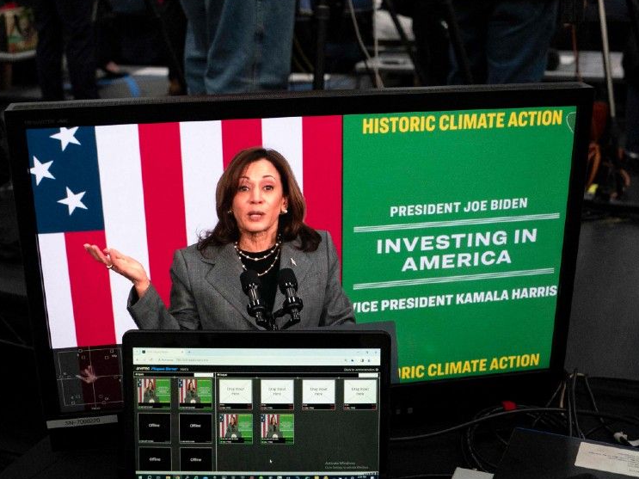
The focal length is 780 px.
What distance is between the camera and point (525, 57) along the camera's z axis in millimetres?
2448

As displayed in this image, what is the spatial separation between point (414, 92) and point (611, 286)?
44.8 inches

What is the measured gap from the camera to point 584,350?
1598 millimetres

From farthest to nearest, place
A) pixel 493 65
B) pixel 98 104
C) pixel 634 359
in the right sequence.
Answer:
pixel 493 65, pixel 634 359, pixel 98 104

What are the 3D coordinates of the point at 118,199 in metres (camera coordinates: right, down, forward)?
(-0.26, -0.05, 1.01)

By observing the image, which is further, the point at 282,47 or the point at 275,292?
the point at 282,47

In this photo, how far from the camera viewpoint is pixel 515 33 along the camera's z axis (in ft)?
8.00

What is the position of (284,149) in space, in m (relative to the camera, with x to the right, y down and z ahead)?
(-0.05, -0.12, 1.02)

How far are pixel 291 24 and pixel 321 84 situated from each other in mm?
160

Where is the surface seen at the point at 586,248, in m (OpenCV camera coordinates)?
(0.73, 0.02, 2.17)

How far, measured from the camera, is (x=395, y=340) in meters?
1.14

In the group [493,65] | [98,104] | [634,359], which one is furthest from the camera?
[493,65]

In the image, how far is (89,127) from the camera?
0.96 meters

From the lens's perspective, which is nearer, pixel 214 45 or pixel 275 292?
pixel 275 292

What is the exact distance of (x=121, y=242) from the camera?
3.39 feet

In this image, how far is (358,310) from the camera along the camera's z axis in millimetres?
1117

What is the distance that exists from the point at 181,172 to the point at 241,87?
780 millimetres

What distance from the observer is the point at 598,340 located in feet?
5.39

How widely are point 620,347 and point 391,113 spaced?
871mm

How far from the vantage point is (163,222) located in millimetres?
1032

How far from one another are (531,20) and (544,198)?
4.90 ft

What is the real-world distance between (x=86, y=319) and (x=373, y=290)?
395mm

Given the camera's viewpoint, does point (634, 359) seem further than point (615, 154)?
No
